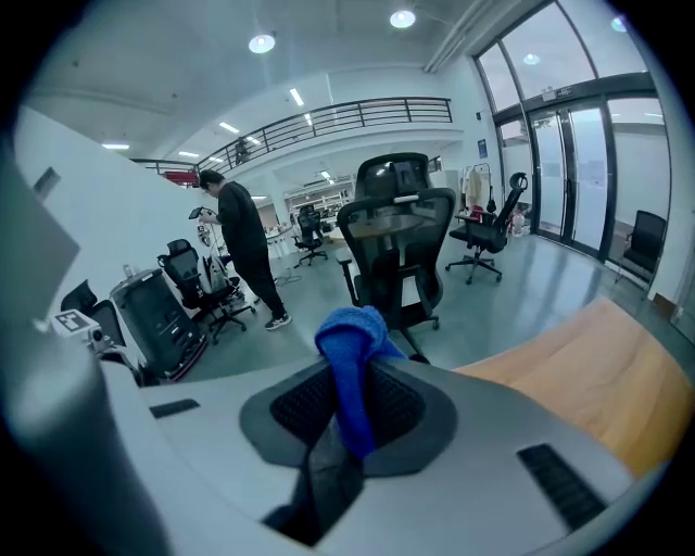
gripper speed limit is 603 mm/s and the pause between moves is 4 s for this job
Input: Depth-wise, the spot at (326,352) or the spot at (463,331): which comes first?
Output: The spot at (326,352).
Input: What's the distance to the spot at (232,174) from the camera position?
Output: 11.9 ft.
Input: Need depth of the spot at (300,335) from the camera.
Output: 4.9 ft.
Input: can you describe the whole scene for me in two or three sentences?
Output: it's a fisheye view of a bright, open office with a greenish floor, several black mesh chairs and a railed upper level. a person in dark clothes stands on the left looking at something in their hands, and tall glass doors are on the right. up front, a blue cloth is held over a grey surface next to a wooden tabletop.
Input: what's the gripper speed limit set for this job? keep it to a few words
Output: 603 mm/s
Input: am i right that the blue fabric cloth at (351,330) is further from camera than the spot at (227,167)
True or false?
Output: False.
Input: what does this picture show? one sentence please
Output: a gripper holding a blue cloth in a large office space with black office chairs, a standing person and big glass doors.
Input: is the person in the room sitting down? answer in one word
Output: no
